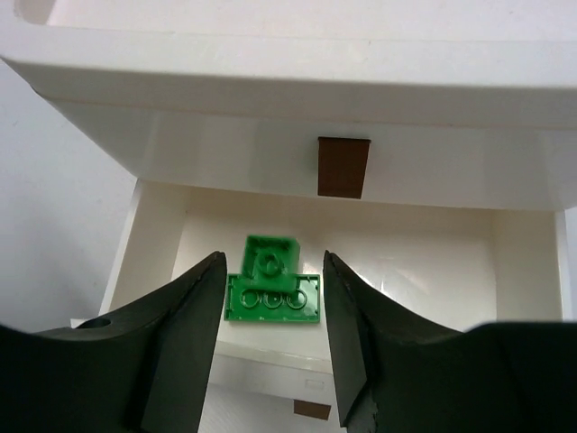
Point column 524, row 262 has a depth from the camera of 20.7 cm.
The straight-line distance between point column 341, row 216 and point column 524, row 262 is 11.8 cm.
Measured from the camera, point column 341, row 216 is 26.2 cm away.
Of point column 232, row 200 and point column 75, row 266, nearest the camera position is point column 232, row 200.
Of point column 131, row 97 and point column 272, row 414, the one sitting further away is point column 272, row 414.
